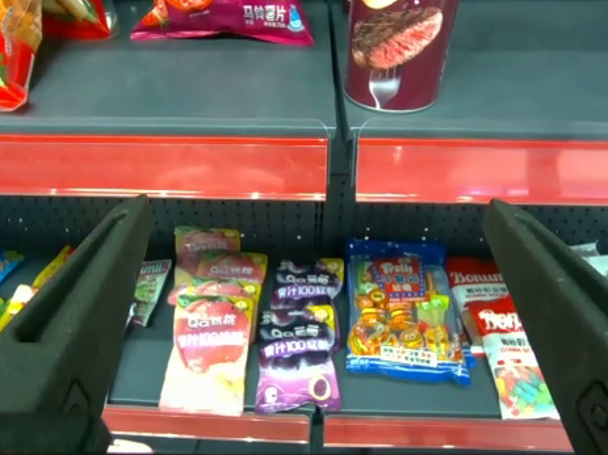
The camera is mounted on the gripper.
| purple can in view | yes |
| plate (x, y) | not in the image |
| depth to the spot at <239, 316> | 60.8 cm |
